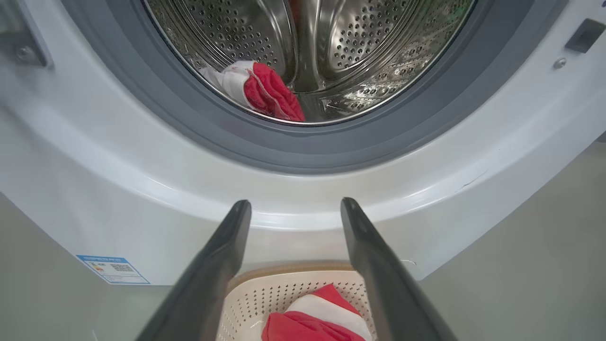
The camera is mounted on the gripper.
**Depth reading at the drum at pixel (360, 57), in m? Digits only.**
0.462

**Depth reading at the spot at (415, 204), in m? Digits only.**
0.266

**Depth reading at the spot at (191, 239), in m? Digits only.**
0.283

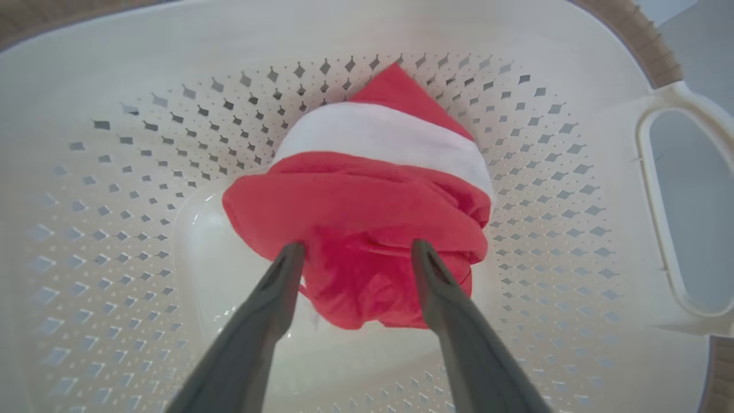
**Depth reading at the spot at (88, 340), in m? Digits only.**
0.141

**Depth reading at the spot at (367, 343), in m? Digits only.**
0.222

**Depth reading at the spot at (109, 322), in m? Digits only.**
0.157

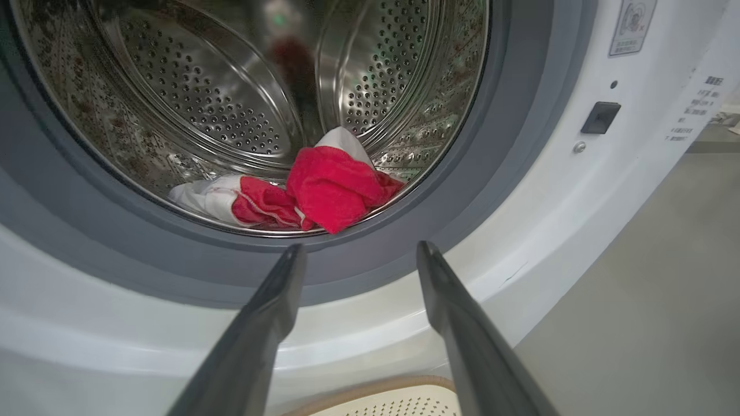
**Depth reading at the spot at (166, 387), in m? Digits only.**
0.231

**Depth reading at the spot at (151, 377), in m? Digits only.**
0.215

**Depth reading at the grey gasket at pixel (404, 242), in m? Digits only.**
0.235

